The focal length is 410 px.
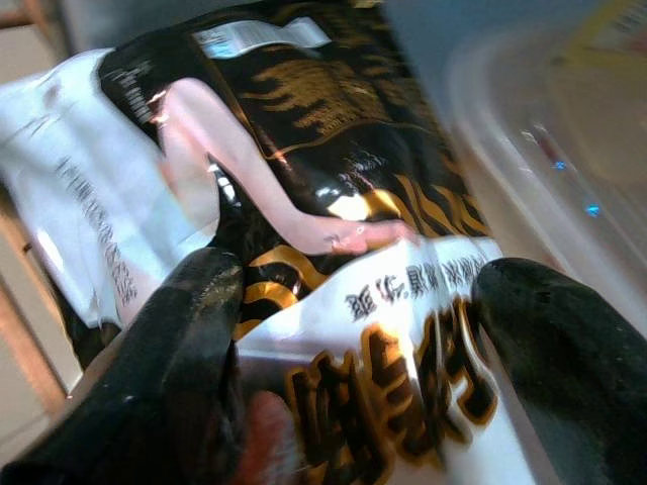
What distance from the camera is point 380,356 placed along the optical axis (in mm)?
83

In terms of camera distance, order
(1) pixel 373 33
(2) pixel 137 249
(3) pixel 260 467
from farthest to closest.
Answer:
(1) pixel 373 33 → (2) pixel 137 249 → (3) pixel 260 467

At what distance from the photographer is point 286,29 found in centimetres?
12.3

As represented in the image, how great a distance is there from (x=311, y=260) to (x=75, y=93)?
0.304 feet

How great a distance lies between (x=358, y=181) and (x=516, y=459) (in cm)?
6.8

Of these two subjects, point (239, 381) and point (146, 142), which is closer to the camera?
point (239, 381)

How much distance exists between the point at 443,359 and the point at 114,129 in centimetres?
10.6

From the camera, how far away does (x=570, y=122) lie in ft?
0.413

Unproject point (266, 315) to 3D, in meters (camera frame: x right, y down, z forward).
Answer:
(-0.013, 0.017, 0.090)

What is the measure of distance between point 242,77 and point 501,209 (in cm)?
8.6

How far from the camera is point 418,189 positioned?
0.103m

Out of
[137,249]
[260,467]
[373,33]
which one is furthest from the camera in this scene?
[373,33]

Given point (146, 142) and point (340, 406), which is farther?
point (146, 142)

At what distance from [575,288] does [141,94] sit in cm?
11.4

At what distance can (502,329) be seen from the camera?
89 mm

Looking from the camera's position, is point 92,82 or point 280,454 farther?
point 92,82

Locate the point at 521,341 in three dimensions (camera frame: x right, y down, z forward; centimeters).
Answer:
(4.0, 2.1, 8.1)

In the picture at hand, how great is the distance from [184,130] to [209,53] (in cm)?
2.6

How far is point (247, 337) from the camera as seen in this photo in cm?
9.1

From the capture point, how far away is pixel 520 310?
0.265ft

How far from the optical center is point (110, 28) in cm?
13.5

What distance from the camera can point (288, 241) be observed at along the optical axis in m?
0.093

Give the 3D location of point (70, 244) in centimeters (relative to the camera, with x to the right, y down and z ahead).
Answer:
(-7.7, 0.2, 12.4)
